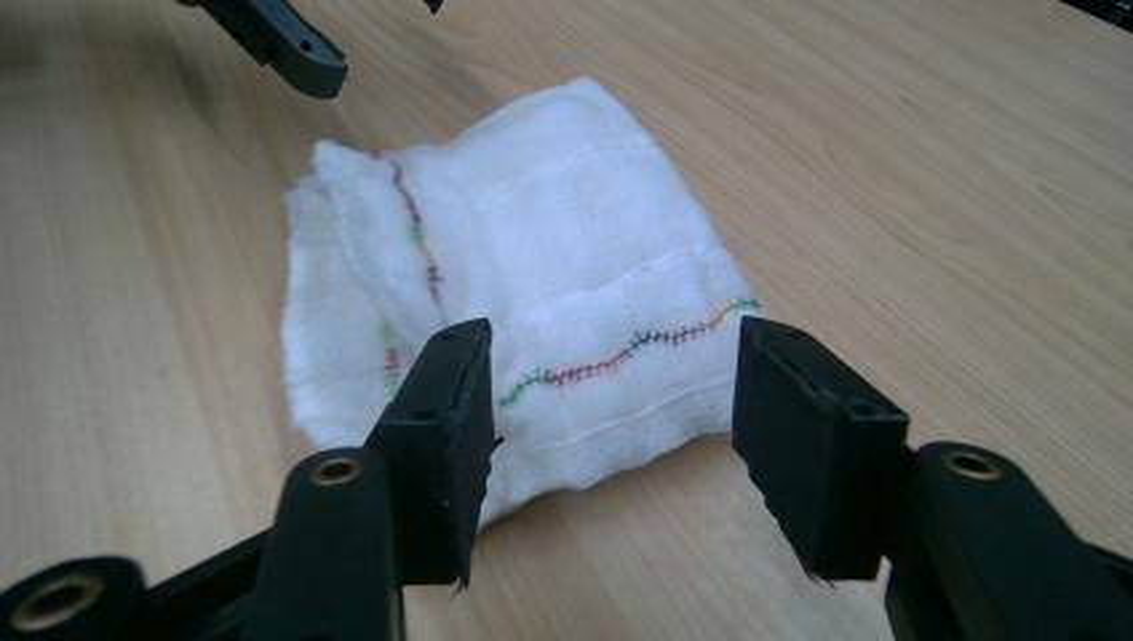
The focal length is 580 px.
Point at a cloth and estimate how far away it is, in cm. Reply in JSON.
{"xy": [533, 225], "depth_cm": 18.6}
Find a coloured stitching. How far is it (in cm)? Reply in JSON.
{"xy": [543, 377], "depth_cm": 16.3}
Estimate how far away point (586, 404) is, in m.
0.160
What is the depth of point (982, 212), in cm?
24.4
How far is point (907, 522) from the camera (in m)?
0.068
